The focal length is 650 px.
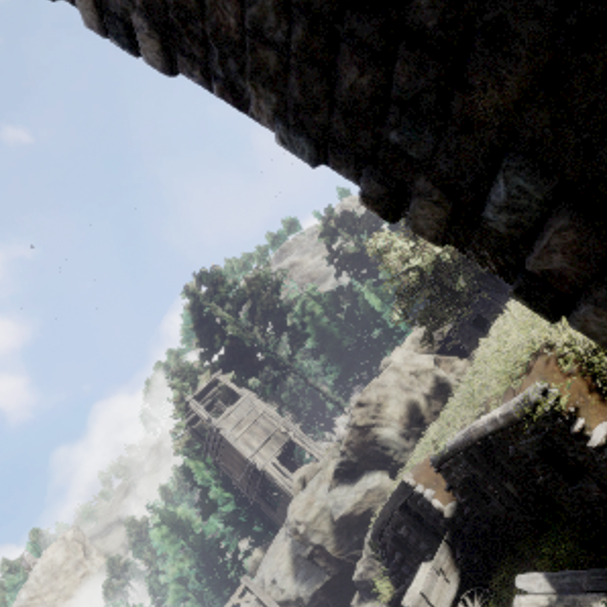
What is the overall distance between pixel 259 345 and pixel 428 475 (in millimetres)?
25453

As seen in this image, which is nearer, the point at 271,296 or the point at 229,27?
the point at 229,27

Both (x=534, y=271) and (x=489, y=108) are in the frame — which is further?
(x=534, y=271)

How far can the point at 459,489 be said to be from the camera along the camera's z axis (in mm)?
18403

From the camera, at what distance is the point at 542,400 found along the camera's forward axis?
10.8 metres

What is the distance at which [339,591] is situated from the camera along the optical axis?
31158 millimetres

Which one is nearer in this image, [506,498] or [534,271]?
[534,271]

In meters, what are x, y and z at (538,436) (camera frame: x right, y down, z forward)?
(4.06, 2.19, 11.85)

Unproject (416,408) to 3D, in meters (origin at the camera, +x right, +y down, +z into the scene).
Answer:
(5.03, 4.38, 30.34)

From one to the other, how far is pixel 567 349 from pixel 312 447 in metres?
30.6

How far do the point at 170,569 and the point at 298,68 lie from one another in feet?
189

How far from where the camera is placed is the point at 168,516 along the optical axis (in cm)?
5993

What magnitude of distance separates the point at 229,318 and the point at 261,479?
11.5 meters

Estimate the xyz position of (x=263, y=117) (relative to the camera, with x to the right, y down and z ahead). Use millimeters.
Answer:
(-325, -1524, 5127)

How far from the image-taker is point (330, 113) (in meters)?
4.52

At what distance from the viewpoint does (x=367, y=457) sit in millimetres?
30106

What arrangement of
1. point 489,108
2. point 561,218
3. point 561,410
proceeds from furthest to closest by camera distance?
point 561,410 > point 561,218 > point 489,108

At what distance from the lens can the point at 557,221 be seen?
3.80 m

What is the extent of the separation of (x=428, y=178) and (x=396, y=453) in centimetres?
2654

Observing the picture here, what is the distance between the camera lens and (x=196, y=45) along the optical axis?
4994 mm

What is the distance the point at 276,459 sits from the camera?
129 feet

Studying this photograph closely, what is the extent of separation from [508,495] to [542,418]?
212 inches

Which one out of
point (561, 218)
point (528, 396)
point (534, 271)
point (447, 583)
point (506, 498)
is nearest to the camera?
point (561, 218)
